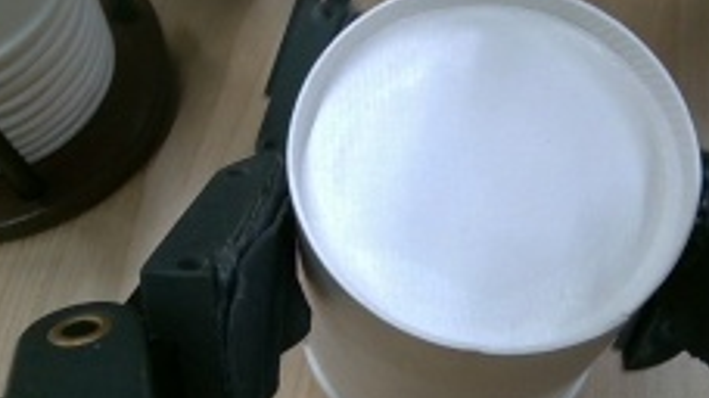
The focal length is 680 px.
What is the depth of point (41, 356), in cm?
6.5
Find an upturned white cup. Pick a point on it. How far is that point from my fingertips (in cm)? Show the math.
Where the fingertips would meet: pixel (470, 237), depth ≈ 11.4 cm
Upturned white cup: pixel (495, 178), depth ≈ 8.7 cm
Forward = object depth - fingertip depth = 8.7 - 11.4 = -2.7 cm
Right of the fingertips ≈ 0.1 cm
Down from the fingertips ≈ -0.9 cm
Total distance = √(forward² + right² + down²) = √((-2.7)² + 0.1² + (-0.9)²) = 2.8 cm
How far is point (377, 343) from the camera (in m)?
0.09
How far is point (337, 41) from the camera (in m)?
0.09
